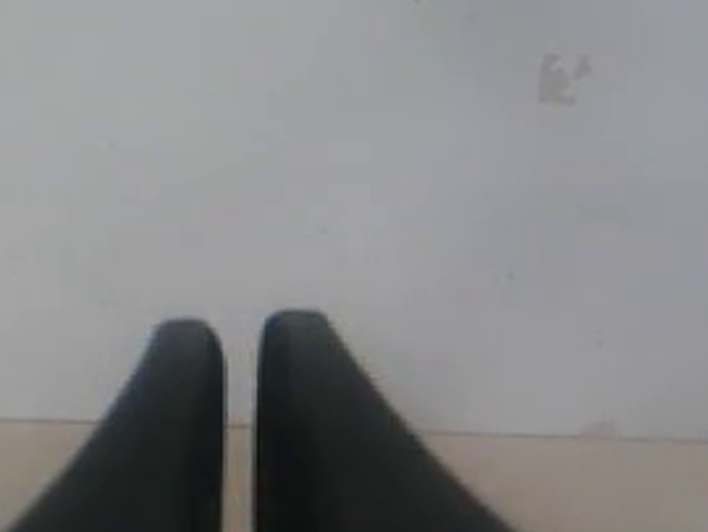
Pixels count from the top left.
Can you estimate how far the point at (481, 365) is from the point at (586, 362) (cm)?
~6.5 centimetres
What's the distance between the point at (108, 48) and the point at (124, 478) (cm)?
~58.3 centimetres
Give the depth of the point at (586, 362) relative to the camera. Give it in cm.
~80.7 centimetres
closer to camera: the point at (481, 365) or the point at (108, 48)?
the point at (108, 48)
